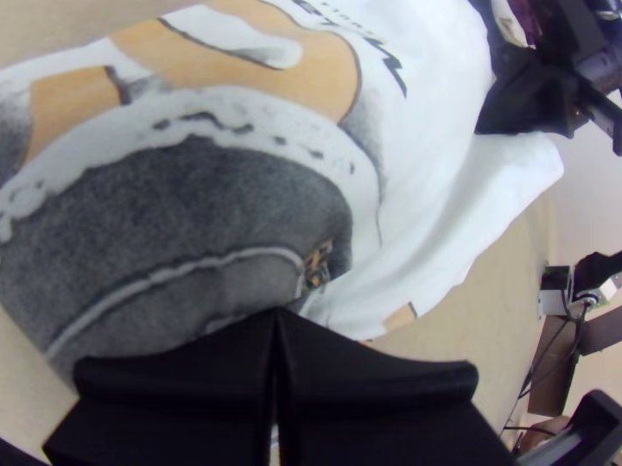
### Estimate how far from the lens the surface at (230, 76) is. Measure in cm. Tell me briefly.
Estimated at 9.0 centimeters.

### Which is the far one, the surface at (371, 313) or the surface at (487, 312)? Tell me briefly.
The surface at (487, 312), it's more distant.

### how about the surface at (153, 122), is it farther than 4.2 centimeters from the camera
yes

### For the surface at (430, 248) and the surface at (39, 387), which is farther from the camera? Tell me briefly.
The surface at (430, 248), I'd say.

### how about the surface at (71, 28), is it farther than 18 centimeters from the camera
no

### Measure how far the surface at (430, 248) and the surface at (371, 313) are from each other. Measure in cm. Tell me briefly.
Looks like 4.4 centimeters.

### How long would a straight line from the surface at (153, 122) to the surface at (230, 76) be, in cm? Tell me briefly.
Just about 3.2 centimeters.

